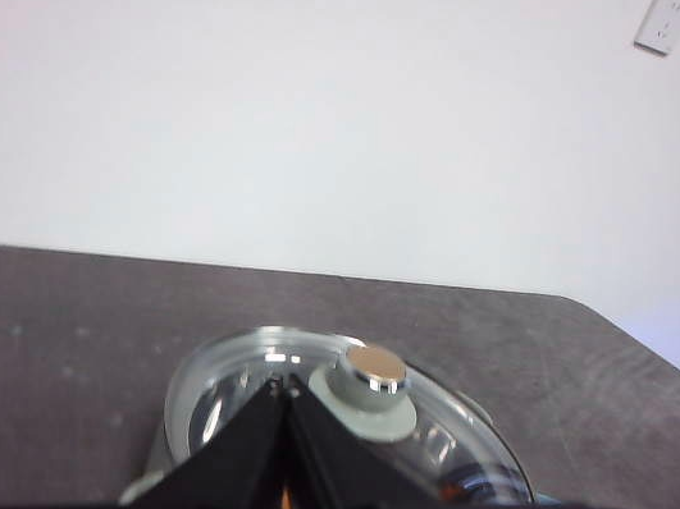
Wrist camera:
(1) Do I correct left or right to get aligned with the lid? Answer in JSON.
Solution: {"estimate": "right"}
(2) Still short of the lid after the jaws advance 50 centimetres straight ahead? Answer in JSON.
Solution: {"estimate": false}
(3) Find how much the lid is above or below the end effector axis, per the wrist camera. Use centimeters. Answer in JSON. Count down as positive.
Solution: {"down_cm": 19.6}
